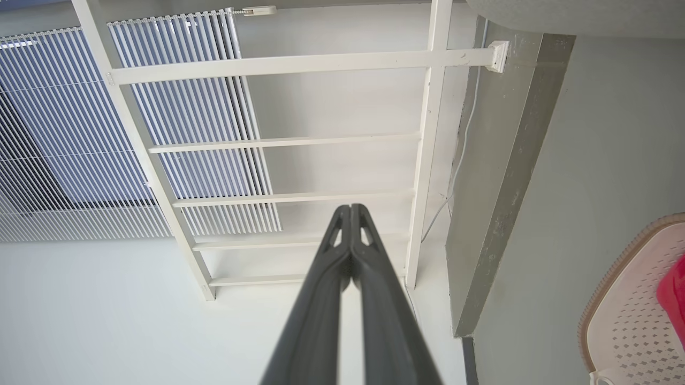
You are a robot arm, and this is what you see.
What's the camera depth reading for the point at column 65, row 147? Seen from the camera, the point at column 65, row 147 lies at a depth of 1002 mm.
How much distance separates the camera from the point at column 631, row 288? In this image, the depth of the point at column 631, row 288 is roughly 334 mm.
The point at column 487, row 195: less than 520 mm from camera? No.
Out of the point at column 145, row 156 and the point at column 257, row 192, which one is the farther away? Of the point at column 145, row 156 and the point at column 257, row 192, the more distant from the viewpoint is the point at column 257, row 192.
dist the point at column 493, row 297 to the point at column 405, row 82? In the real scene, the point at column 493, row 297 and the point at column 405, row 82 are separated by 801 mm, point to point.
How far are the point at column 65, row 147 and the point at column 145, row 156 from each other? The direct distance between the point at column 65, row 147 and the point at column 145, row 156 works out to 569 mm.
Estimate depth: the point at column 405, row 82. From where the picture was taken, the point at column 405, row 82 is about 916 mm away.
